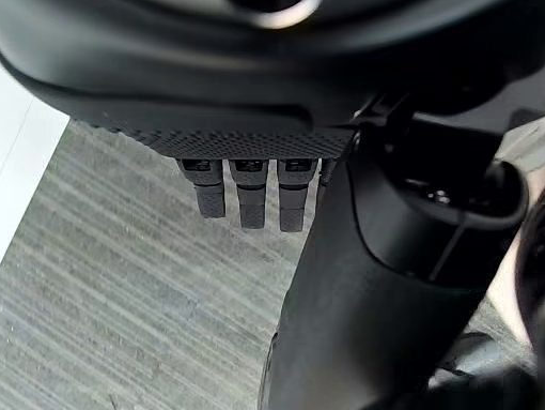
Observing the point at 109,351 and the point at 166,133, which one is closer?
the point at 166,133

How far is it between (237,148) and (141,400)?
0.671 m

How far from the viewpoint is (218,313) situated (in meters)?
0.578

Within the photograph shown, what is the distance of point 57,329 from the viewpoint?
2.008ft

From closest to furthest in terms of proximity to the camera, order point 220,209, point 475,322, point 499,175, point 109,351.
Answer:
point 499,175, point 220,209, point 475,322, point 109,351

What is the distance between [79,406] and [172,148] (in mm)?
729

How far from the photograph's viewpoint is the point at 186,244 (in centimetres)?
58.7

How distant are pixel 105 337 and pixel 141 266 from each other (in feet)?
0.496

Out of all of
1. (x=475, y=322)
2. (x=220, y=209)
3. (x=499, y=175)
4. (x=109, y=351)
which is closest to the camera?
(x=499, y=175)

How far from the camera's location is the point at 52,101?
6.4 centimetres

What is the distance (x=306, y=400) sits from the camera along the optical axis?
0.271 ft

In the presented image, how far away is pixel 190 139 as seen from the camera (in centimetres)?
7.9

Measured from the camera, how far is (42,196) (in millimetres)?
622

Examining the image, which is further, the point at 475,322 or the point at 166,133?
the point at 475,322

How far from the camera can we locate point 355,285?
6.1 centimetres

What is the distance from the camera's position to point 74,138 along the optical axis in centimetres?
62.1

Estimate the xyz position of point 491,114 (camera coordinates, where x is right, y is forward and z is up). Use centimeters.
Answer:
(3.7, 5.5, 1.5)

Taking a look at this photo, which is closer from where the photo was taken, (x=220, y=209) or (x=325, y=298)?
(x=325, y=298)

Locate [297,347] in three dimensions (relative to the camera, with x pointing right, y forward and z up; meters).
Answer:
(0.006, 0.078, -0.035)

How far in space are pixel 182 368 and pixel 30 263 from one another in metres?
0.348

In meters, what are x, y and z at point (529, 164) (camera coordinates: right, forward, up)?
(0.085, 0.106, 0.013)

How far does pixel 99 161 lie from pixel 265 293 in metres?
0.389
